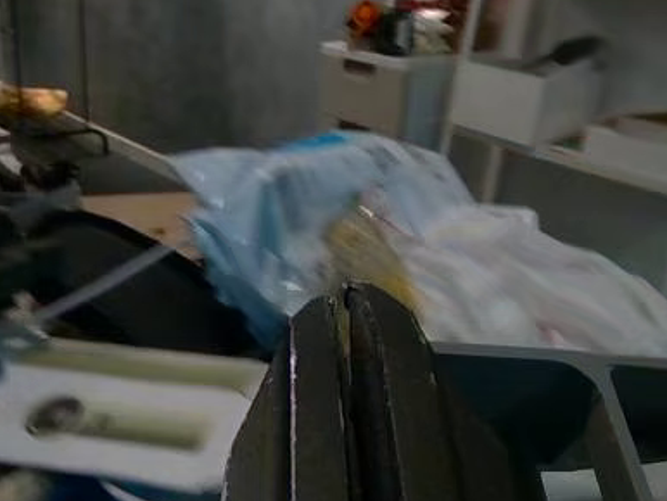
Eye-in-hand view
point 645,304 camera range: 0.412 m
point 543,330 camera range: 0.388 m
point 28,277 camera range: 0.362 m
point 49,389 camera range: 0.321 m
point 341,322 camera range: 0.100 m
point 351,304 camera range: 0.098 m
